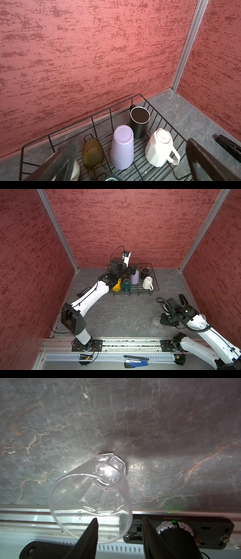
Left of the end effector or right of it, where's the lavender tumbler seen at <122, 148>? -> left
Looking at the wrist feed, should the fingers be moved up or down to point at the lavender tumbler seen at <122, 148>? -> down
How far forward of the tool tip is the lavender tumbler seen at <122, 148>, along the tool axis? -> about 14.7 cm
